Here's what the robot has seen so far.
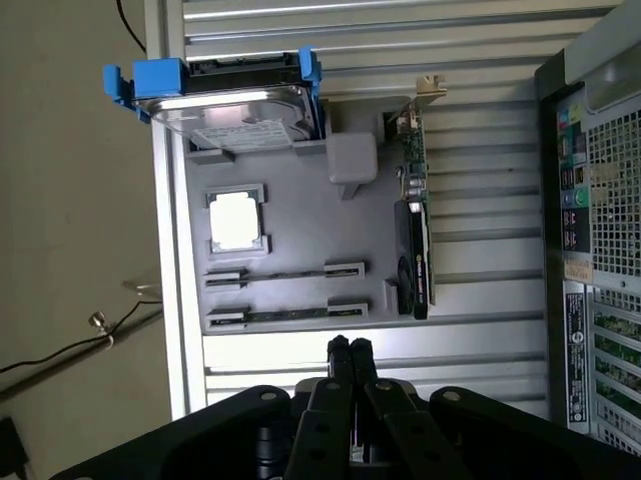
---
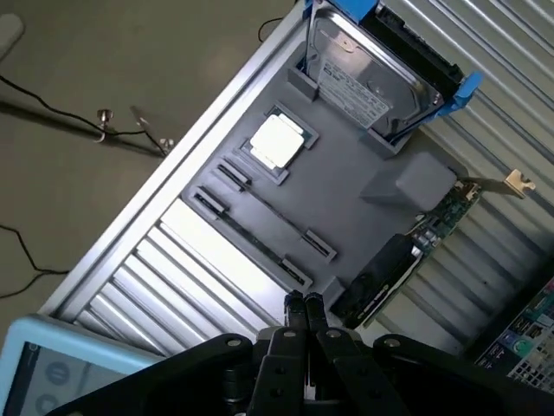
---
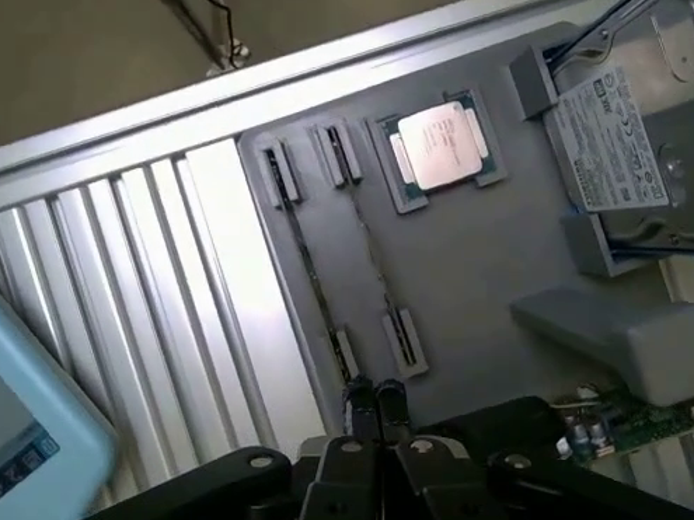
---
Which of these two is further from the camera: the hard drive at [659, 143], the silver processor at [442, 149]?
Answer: the silver processor
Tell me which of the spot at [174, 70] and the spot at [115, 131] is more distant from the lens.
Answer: the spot at [174, 70]
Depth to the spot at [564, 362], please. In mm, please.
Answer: about 319 millimetres
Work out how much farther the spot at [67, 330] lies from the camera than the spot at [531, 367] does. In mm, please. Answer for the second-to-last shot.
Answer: about 43 millimetres
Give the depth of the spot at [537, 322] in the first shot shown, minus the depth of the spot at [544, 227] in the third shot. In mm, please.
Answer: 49 millimetres
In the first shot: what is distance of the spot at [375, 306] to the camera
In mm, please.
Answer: about 363 millimetres
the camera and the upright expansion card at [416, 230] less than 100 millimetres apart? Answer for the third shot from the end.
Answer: no
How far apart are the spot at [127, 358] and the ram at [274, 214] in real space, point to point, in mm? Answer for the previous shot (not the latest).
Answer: about 197 millimetres
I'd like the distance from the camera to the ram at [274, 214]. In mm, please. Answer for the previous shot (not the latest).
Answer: about 341 millimetres
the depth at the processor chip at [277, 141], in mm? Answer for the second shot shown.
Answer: about 331 millimetres
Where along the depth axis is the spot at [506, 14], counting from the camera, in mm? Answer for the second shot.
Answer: about 342 millimetres
